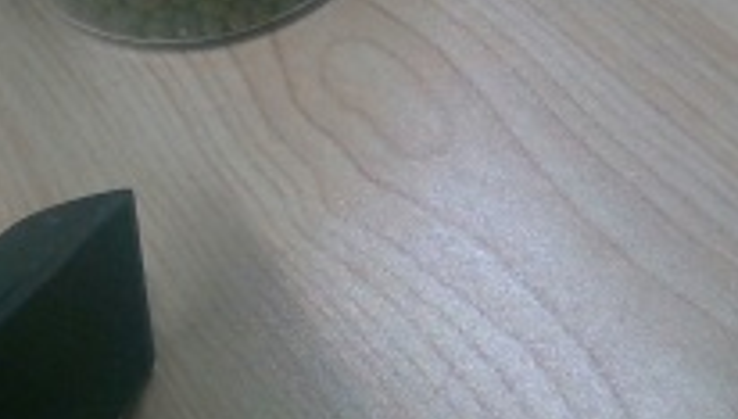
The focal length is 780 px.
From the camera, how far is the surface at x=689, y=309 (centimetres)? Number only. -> 7.9
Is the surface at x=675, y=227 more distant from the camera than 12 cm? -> no
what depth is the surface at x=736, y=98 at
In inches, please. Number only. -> 3.5
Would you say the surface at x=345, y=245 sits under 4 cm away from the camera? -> no
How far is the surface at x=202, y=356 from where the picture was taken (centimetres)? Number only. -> 8.2
